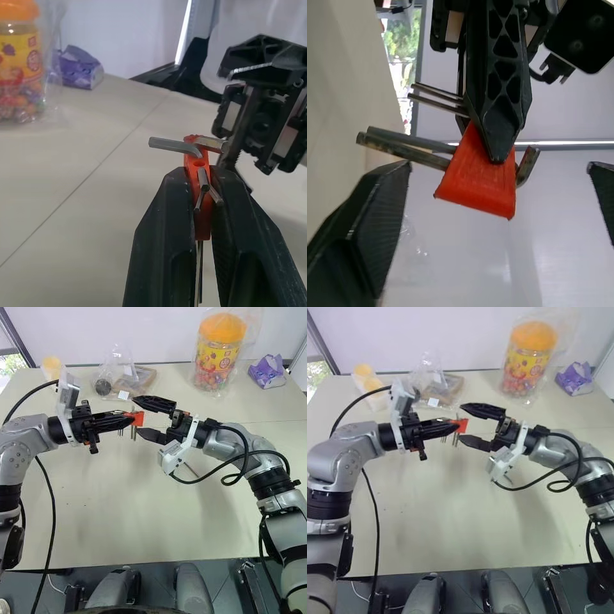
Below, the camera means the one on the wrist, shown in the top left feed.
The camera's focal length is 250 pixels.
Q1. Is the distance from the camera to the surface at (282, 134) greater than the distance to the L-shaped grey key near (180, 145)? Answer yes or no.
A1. yes

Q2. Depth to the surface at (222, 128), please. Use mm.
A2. Somewhere near 173 mm.

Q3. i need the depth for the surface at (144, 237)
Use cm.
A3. It's about 6.5 cm away.

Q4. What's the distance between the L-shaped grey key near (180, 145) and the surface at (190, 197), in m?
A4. It comes to 0.030 m.

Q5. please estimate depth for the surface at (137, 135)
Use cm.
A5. Roughly 48.0 cm from the viewpoint.

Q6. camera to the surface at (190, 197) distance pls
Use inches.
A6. That's 2.8 in.

